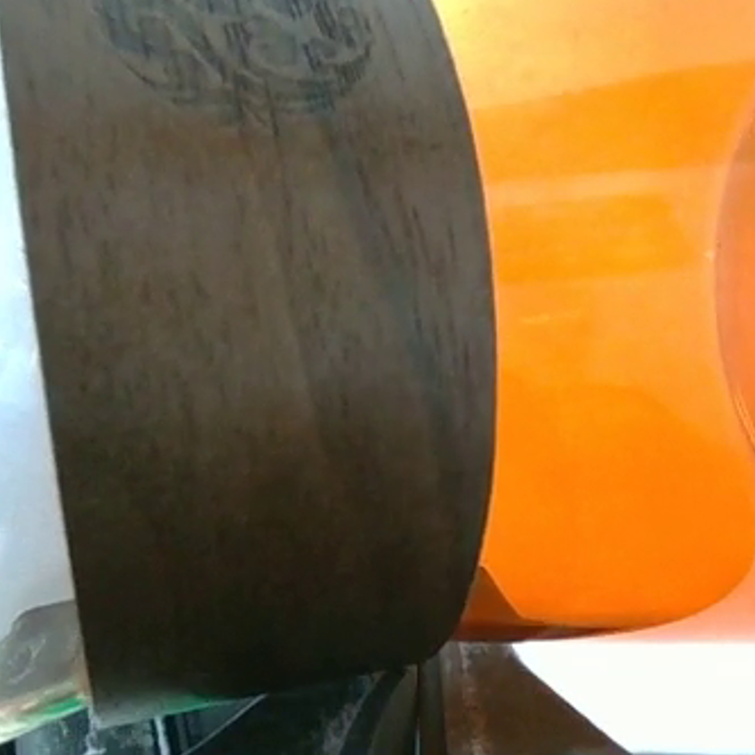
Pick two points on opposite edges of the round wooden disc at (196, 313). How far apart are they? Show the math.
True span ≈ 3.8 cm
Opposite edges: (38, 335), (487, 273)
Span in pixels = sqrt((487 - 38)^2 + (335 - 273)^2) = 453 px
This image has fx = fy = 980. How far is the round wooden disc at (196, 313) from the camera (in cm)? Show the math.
Distance = focal length * true span / span in pixels = 980 * 3.8 / 453 = 8.2 cm
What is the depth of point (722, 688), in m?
0.18
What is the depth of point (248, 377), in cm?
8.2
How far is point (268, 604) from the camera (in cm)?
8.9
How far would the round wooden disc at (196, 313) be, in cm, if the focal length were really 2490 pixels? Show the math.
Distance = focal length * true span / span in pixels = 2490 * 3.8 / 453 = 20.9 cm
